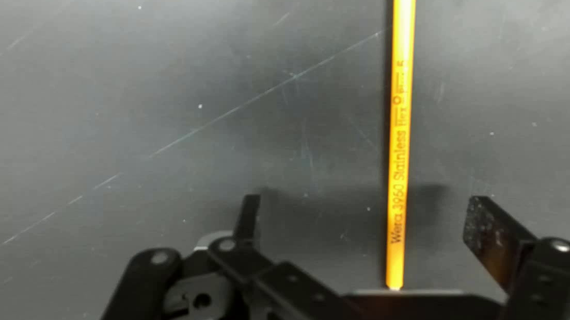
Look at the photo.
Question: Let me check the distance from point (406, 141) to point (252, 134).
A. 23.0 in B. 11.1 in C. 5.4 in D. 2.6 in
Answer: D

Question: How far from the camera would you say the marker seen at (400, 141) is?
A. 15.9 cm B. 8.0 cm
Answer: A

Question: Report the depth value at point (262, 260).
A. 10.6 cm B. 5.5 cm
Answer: A

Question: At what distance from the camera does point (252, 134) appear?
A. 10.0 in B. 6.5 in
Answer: B

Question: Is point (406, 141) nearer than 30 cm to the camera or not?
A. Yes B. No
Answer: A

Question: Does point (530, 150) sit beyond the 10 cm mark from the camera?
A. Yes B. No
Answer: A

